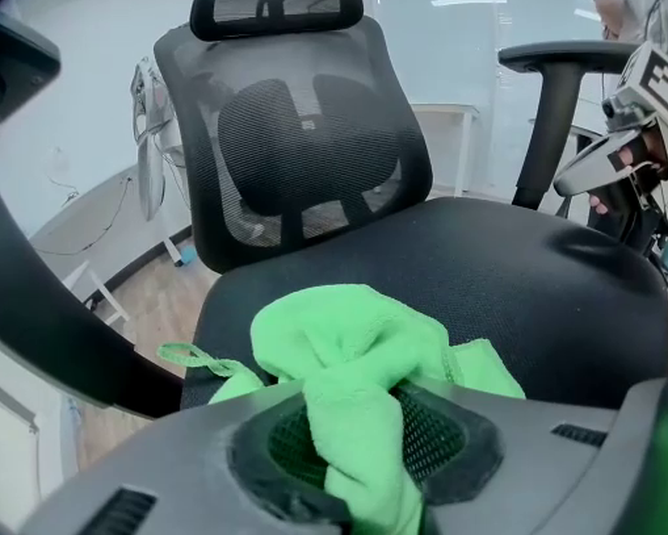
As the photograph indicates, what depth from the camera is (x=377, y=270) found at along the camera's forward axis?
21.5 cm

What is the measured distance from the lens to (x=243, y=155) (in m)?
0.295

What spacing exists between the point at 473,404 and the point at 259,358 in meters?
0.120

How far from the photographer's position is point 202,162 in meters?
0.272

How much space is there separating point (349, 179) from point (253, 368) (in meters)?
0.356

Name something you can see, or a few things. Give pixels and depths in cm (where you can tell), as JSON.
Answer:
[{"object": "backrest", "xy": [293, 143], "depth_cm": 31.9}, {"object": "headrest", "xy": [276, 5]}]

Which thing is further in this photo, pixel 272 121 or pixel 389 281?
pixel 272 121

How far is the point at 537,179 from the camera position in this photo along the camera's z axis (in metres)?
0.216

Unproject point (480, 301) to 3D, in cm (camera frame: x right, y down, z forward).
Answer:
(12.3, 2.8, 13.8)

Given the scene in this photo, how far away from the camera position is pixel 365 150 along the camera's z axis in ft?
1.186

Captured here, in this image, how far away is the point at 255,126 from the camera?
294 millimetres

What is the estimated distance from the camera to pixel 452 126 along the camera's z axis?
138.7 centimetres

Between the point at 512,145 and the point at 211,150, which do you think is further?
the point at 512,145

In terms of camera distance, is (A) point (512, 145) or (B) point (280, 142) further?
(A) point (512, 145)

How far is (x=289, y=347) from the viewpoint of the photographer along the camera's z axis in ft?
0.385

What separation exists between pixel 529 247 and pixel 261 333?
0.290 m

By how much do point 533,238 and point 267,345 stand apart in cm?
31.4

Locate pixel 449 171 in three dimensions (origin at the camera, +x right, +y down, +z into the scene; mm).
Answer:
(1098, -964, 1643)
